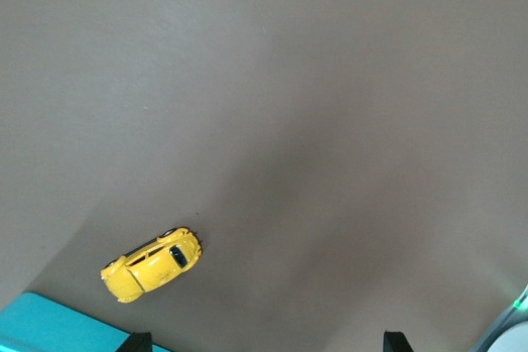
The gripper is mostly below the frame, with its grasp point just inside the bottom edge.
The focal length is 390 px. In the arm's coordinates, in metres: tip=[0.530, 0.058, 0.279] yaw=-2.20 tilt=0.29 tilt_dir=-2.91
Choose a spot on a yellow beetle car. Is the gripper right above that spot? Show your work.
Yellow beetle car: at (167, 256)
Spot straight below the gripper: (227, 180)
Offset right in the image ≈ -0.067 m
Offset up in the image ≈ -0.067 m
Image right, in the arm's axes = (cos(yaw), sin(yaw)) = (cos(-2.20), sin(-2.20)) = (-0.589, -0.808)
Image up, in the arm's axes = (-sin(yaw), cos(yaw)) = (0.808, -0.589)
Move = offset right × image right + offset up × image up = -0.067 × (-0.589, -0.808) + (-0.067) × (0.808, -0.589) = (-0.015, 0.094) m
New position = tip + move = (0.530, 0.058) + (-0.015, 0.094) = (0.515, 0.152) m
Length of the move = √((-0.015)² + 0.094²) = 0.095 m
Lined up (within 0.02 m)? 0.095 ≥ 0.02, so no
